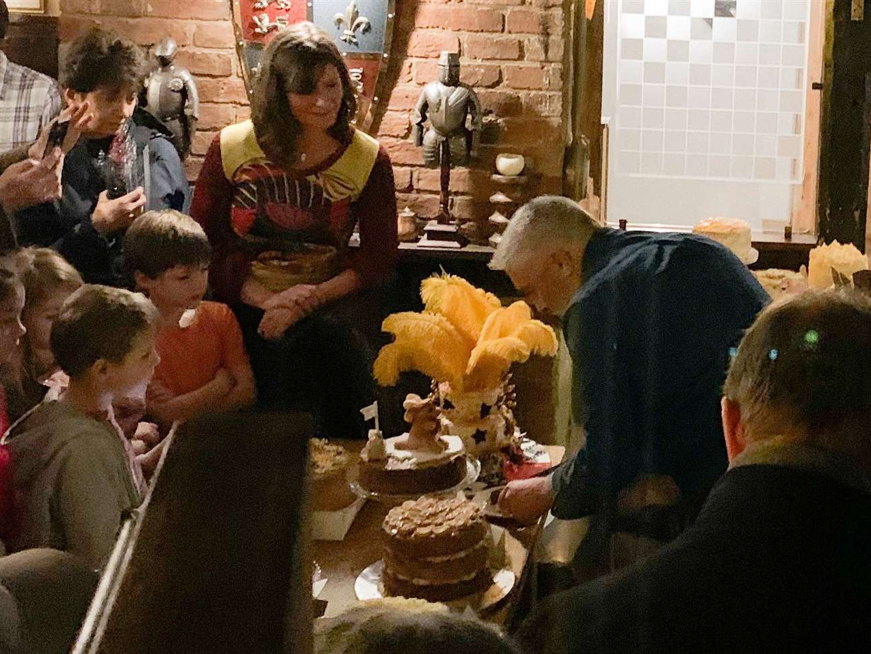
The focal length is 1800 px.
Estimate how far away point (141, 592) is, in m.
1.753
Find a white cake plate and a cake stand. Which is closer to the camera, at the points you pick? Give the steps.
White cake plate: pixel (469, 601), depth ≈ 353.0 cm
Cake stand: pixel (439, 493), depth ≈ 390.9 cm
Depths: 353.0 < 390.9
Closer: white cake plate
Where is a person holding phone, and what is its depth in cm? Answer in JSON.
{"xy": [107, 161], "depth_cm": 489.0}
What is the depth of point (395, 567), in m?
3.573
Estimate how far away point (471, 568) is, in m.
3.572
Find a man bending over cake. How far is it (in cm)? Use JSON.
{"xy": [629, 369], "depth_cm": 383.9}
